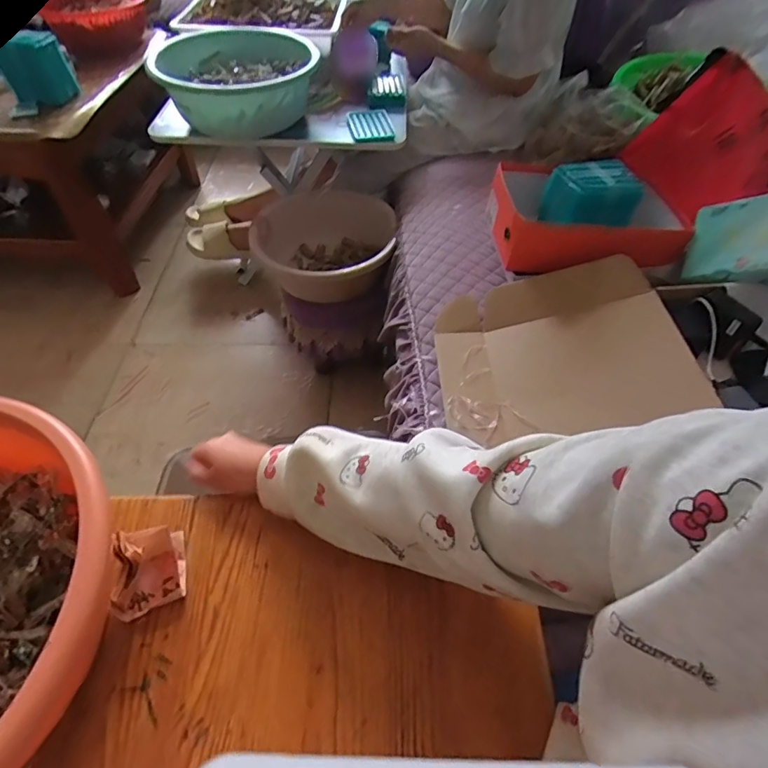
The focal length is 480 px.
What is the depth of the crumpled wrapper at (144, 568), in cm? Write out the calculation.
Edge pixels: (144, 529), (144, 615)
Actual size ≈ 8.2 cm
Apparent size = 615 − 529 = 86 px
Depth = focal length × actual size / apparent size = 480 × 8.2 / 86 = 45.8 cm
